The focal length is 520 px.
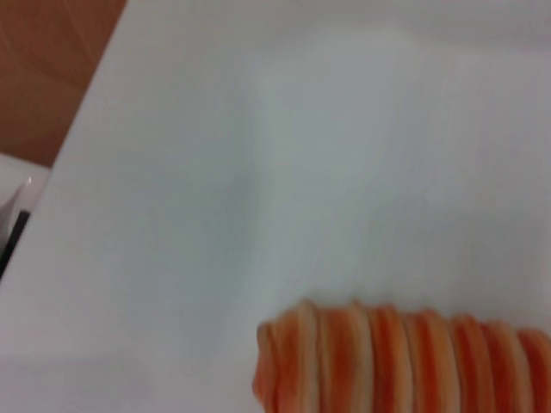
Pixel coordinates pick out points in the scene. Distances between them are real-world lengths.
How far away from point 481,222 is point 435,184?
0.03 meters

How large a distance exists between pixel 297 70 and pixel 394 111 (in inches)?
2.22

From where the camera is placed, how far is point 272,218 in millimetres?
255

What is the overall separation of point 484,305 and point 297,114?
13.3 centimetres

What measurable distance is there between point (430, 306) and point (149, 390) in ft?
0.44

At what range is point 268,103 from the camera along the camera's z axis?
0.27 m

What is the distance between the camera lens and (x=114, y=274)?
236 millimetres

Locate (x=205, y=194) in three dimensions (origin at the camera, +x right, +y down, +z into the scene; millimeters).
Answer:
(-37, -7, 254)

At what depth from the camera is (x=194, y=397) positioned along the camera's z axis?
22.5cm

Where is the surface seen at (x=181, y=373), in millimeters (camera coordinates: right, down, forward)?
(-43, 72, 227)

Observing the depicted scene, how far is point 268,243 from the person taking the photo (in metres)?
0.25

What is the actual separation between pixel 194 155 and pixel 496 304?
6.50 inches

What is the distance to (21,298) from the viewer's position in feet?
0.75

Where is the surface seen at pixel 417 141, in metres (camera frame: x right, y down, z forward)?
(0.072, -0.035, 0.276)

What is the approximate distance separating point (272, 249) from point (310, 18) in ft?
0.43

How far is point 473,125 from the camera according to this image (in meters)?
0.28

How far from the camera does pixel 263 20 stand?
284 mm

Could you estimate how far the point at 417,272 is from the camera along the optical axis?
0.26 meters
